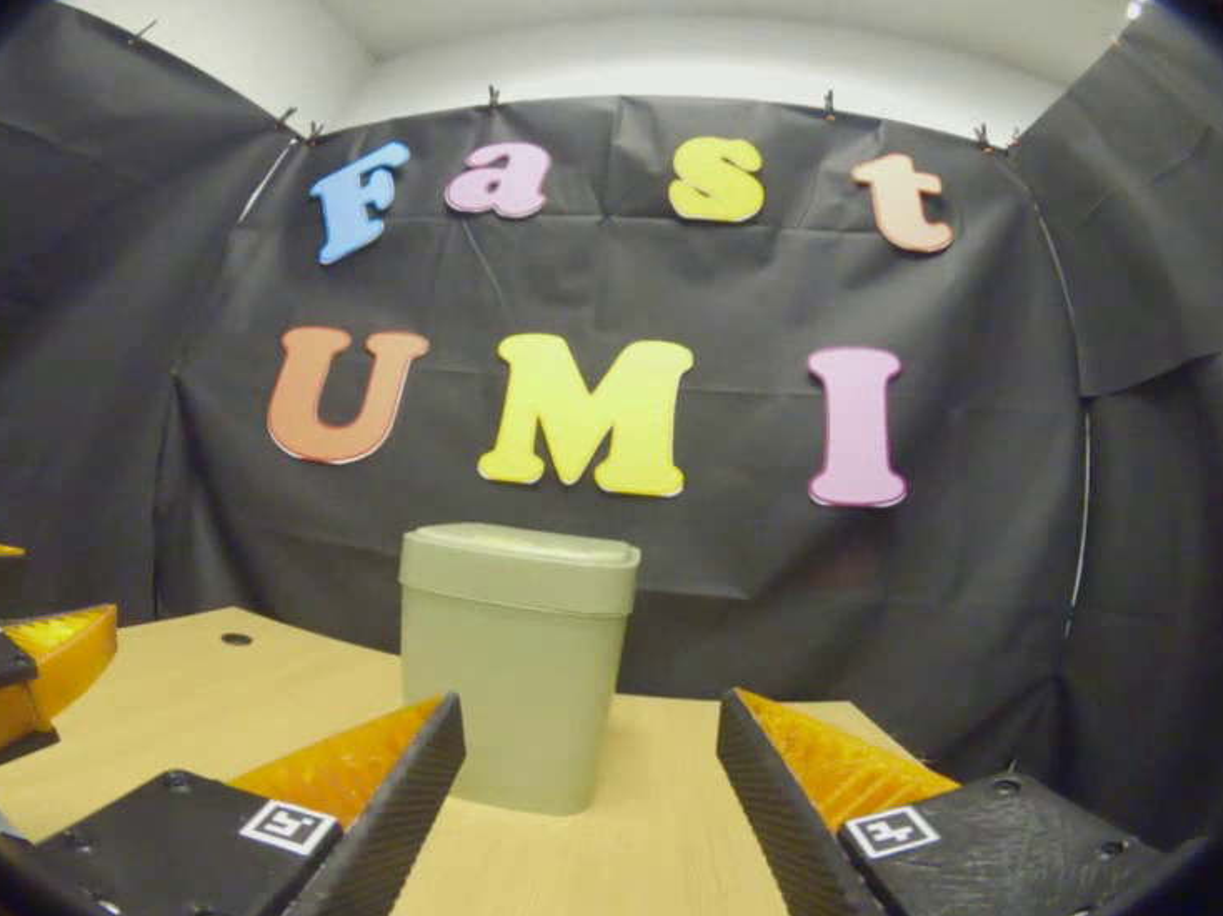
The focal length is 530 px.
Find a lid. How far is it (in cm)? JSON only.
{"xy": [517, 567], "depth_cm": 40.1}
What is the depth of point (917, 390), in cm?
77.9
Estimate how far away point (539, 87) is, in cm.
102.4
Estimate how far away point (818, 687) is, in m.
0.792
